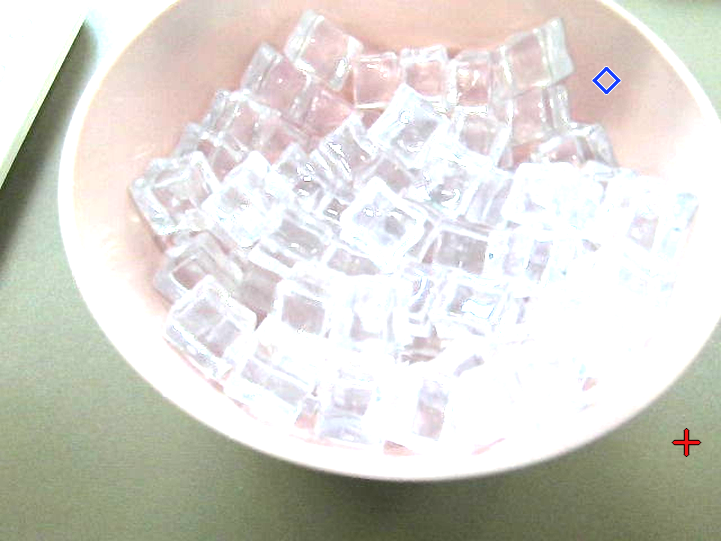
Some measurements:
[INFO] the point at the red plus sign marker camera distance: 8 inches
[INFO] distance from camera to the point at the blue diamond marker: 8 inches
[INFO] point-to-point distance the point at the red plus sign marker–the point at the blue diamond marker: 6 inches
